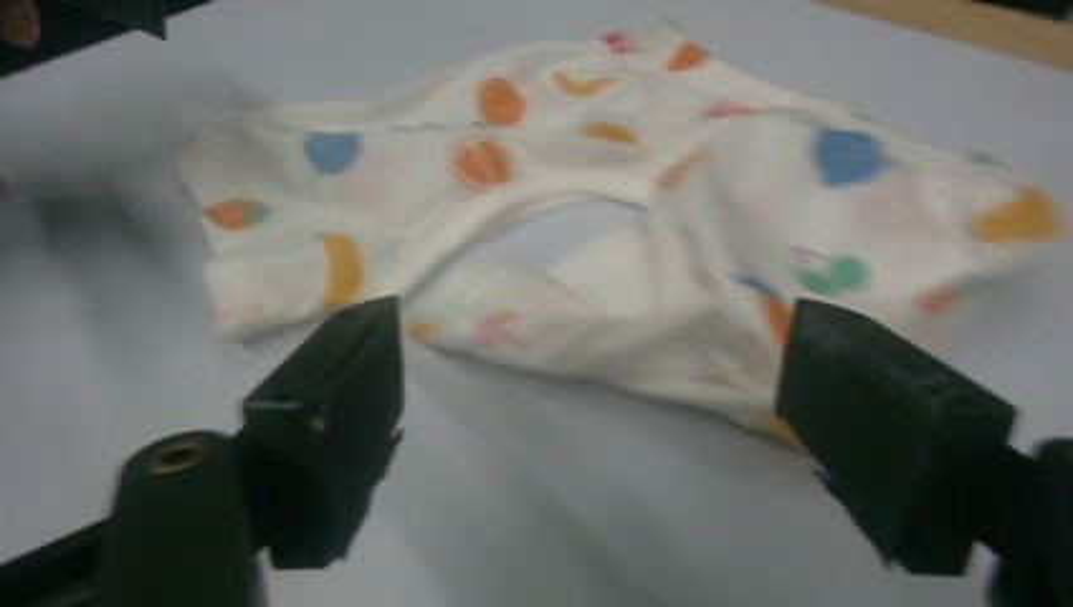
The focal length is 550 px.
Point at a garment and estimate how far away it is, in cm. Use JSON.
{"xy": [798, 206], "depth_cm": 20.4}
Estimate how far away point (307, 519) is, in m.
0.066
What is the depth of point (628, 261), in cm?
20.5
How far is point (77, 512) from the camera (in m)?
0.172
